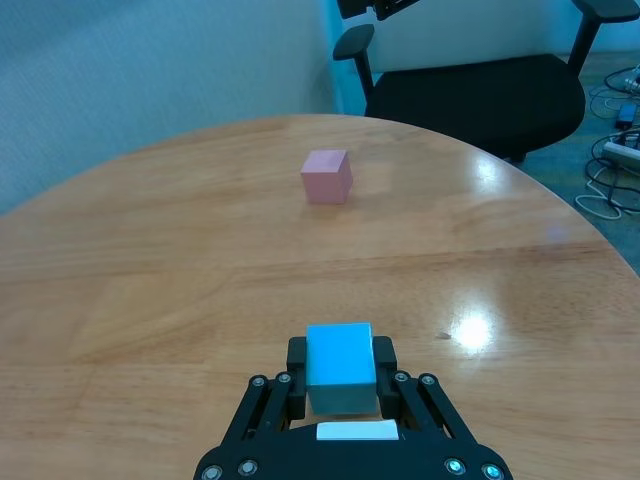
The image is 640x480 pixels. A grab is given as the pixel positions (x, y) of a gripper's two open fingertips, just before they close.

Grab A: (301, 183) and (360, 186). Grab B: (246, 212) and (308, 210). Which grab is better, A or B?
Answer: A

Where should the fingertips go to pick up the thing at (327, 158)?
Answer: [[300, 185], [361, 186]]

